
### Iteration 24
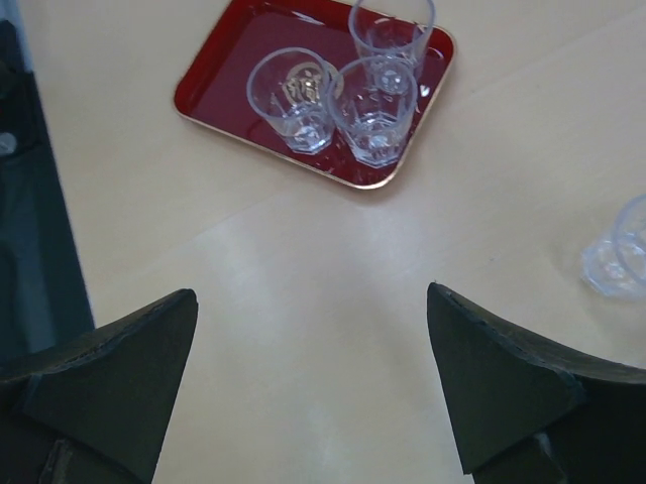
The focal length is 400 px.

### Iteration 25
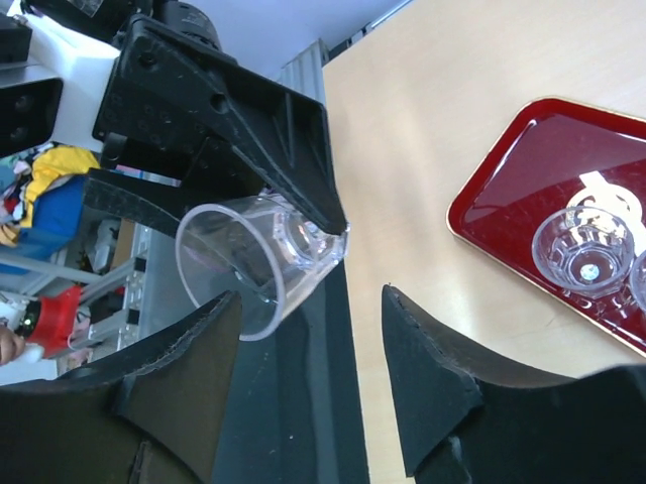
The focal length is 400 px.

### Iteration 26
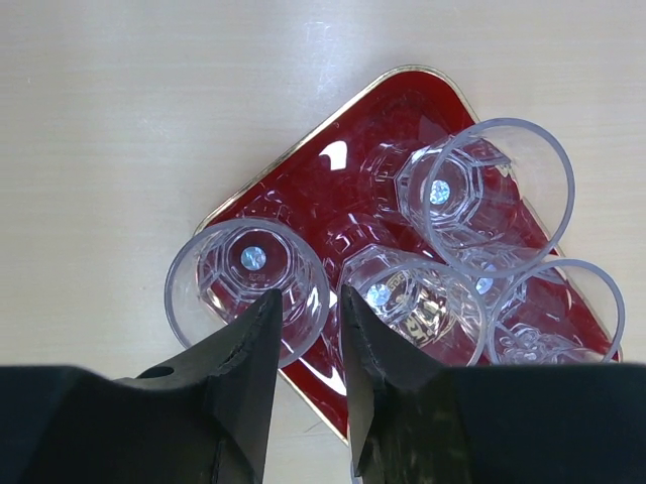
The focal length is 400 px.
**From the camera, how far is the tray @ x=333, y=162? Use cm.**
21.6 cm

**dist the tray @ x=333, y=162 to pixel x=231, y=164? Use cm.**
5.5 cm

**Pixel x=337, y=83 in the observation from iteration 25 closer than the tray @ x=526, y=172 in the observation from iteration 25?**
nope

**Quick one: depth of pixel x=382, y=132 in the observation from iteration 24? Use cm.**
30.3 cm

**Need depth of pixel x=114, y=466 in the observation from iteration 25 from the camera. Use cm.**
6.4 cm

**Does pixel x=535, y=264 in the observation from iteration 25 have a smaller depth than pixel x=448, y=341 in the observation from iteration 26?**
nope

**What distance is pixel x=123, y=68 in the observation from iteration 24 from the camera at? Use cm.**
43.5 cm

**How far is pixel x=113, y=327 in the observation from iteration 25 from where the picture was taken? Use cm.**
88.9 cm

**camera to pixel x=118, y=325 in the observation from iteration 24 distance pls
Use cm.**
10.5 cm

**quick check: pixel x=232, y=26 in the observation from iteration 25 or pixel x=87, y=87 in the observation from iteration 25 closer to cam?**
pixel x=87, y=87 in the observation from iteration 25

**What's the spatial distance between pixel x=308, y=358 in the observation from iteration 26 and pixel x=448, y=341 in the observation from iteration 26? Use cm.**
8.2 cm

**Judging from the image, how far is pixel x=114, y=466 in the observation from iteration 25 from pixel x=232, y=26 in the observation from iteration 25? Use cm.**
75.1 cm

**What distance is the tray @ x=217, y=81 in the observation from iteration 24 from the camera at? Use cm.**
40.0 cm

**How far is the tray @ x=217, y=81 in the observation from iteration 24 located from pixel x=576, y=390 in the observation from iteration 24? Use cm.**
41.4 cm

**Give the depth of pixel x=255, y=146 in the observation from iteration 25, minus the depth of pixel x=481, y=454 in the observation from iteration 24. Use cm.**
8.7 cm

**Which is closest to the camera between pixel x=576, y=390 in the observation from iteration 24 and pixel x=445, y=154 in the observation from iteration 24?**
pixel x=576, y=390 in the observation from iteration 24

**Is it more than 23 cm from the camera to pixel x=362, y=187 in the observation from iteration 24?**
yep

